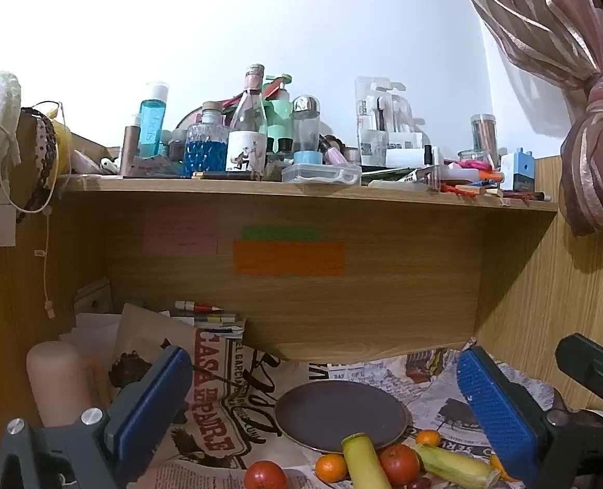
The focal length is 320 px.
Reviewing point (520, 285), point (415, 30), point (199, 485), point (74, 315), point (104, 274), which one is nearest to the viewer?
point (199, 485)

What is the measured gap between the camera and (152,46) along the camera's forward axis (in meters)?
0.526

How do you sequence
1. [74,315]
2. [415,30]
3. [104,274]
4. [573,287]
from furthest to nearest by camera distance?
[415,30] → [104,274] → [74,315] → [573,287]

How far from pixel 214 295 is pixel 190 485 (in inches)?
14.04

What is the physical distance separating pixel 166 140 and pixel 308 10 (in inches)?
16.37

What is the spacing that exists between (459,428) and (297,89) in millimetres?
657

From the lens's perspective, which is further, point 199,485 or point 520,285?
point 520,285

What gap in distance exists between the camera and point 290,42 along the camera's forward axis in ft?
1.837

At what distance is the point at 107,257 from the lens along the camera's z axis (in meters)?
0.540

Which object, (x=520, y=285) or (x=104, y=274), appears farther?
(x=104, y=274)

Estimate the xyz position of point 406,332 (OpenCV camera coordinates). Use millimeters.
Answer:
(217, 182, 618)

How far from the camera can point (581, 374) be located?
0.082 meters

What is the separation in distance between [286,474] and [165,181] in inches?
14.67

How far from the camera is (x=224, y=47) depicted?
546 mm

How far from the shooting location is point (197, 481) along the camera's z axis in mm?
270

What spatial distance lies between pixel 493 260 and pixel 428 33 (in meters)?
0.543

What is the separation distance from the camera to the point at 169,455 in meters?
0.310

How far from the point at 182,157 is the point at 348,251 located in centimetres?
34.0

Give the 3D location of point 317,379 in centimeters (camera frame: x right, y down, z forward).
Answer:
(2.8, 25.9, 57.2)

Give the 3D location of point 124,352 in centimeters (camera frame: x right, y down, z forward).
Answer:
(-26.5, 15.5, 40.1)

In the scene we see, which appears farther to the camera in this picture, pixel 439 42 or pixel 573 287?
pixel 439 42

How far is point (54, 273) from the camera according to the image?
355 millimetres

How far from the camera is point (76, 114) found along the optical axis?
517 millimetres
